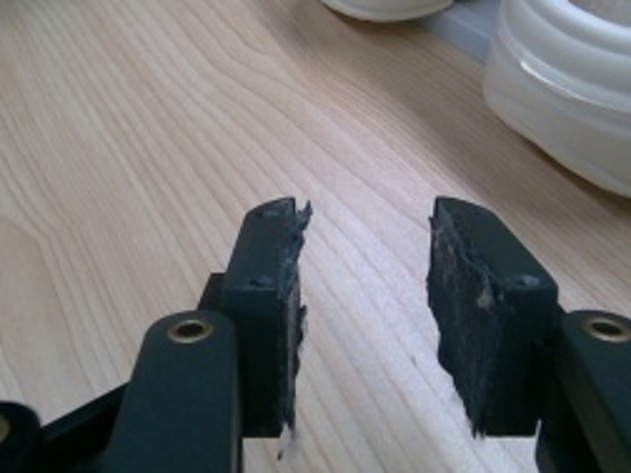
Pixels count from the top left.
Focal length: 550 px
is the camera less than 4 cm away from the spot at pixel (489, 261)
No
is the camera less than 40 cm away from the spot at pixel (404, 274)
Yes
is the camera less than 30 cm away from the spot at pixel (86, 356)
Yes
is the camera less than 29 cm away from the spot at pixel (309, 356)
Yes
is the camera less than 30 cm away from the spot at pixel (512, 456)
Yes
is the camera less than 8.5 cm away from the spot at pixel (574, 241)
No
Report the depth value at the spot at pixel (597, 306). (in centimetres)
Roughly 15.5 cm
